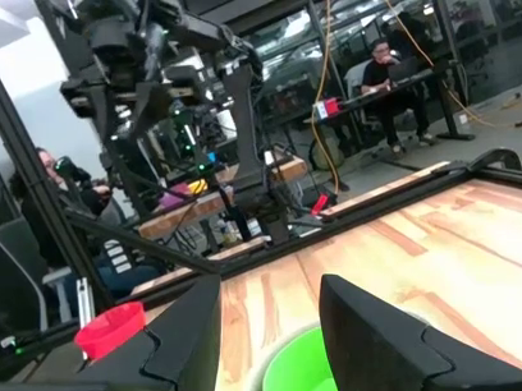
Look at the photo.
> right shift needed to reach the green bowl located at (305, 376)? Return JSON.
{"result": true}
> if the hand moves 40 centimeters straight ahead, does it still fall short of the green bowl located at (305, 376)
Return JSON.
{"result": false}
